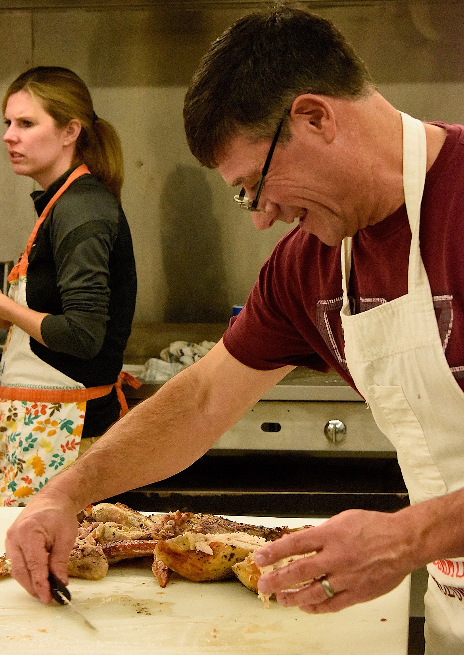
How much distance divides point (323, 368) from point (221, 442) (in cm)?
120

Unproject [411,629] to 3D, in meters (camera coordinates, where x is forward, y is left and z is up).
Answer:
(1.64, -0.43, -0.72)

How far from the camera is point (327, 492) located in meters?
2.72

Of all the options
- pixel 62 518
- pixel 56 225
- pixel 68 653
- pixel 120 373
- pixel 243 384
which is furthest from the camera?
pixel 120 373

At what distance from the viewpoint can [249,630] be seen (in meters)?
1.18

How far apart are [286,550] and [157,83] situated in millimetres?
3154

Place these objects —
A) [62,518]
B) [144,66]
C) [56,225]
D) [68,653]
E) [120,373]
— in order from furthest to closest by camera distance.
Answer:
[144,66] → [120,373] → [56,225] → [62,518] → [68,653]

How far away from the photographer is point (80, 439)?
232 centimetres

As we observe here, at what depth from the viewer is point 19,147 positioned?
234 cm

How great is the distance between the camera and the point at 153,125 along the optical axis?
370 centimetres

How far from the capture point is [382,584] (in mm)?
977

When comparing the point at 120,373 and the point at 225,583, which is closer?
the point at 225,583

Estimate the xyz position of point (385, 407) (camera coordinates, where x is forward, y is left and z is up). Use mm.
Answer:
(1259, -280, -146)

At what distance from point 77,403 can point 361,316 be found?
1.33 m

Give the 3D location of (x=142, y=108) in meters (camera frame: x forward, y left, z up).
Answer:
(3.69, 0.48, 1.17)

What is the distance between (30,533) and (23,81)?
1661mm

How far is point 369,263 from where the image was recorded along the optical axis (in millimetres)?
1294

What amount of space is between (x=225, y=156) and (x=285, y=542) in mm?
662

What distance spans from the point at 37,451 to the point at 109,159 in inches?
40.8

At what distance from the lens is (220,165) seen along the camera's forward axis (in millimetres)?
1254

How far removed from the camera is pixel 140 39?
3617mm

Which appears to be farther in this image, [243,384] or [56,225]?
[56,225]

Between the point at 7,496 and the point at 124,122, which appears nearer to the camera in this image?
the point at 7,496
